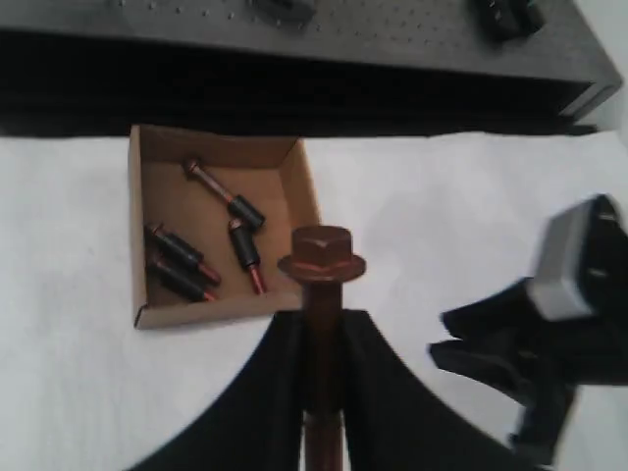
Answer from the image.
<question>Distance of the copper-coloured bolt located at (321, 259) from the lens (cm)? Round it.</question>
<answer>10 cm</answer>
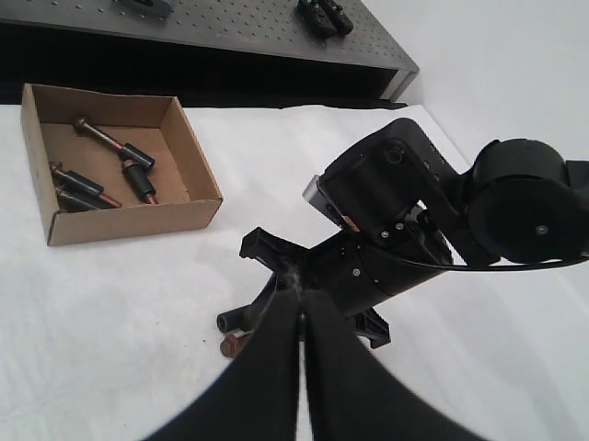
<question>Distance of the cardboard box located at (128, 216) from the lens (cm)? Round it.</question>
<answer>40 cm</answer>
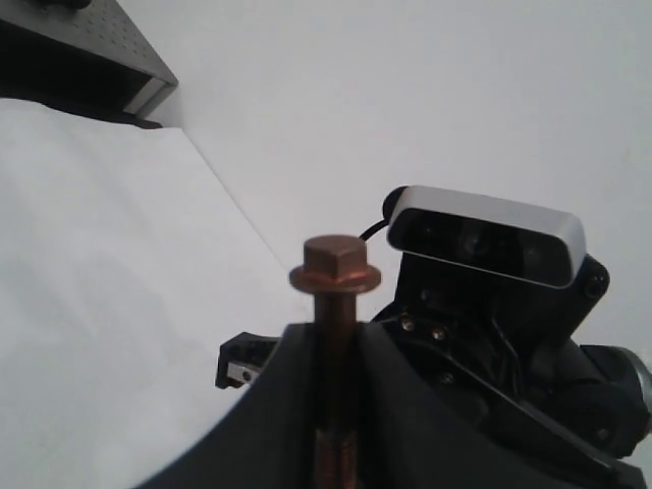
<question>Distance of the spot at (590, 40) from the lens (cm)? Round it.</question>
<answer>66 cm</answer>
